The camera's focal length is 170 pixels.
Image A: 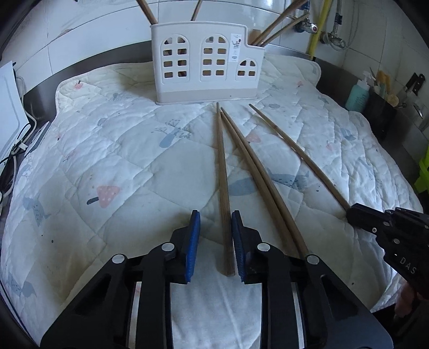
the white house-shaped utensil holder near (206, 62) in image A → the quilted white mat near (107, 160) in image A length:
20.3 cm.
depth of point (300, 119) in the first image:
25.5 cm.
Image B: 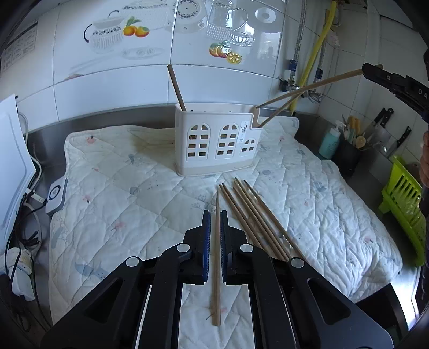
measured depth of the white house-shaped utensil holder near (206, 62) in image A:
21.7 cm.
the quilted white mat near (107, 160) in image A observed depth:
16.2 cm.
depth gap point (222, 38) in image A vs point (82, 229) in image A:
8.4 cm.
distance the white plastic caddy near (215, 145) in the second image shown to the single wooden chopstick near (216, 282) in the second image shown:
24.6 cm.
